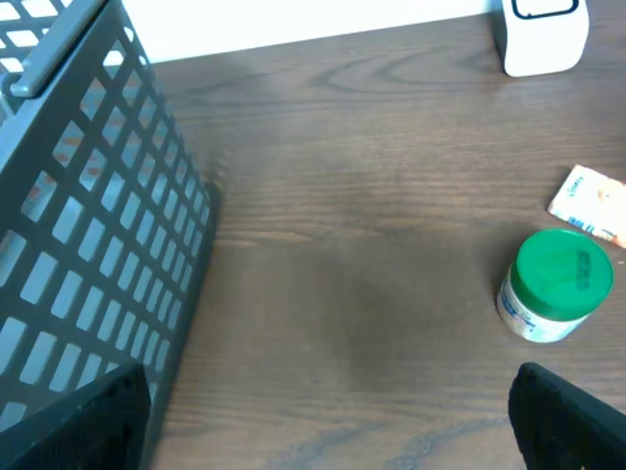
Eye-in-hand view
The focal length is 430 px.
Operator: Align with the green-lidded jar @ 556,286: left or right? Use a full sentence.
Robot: With respect to the fingers, the green-lidded jar @ 556,286 is located on the right.
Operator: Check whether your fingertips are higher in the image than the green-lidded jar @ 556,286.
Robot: No.
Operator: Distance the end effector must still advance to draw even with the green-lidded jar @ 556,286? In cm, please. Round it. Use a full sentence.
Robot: Along the tool axis, the green-lidded jar @ 556,286 sits beyond the tool tip by 19cm.
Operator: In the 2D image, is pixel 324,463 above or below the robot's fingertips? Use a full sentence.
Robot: In the 2D image, pixel 324,463 is below the robot's fingertips.
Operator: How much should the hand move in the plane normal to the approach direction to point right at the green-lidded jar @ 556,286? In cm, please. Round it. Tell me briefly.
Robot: It's 16cm to the right and 9cm down.
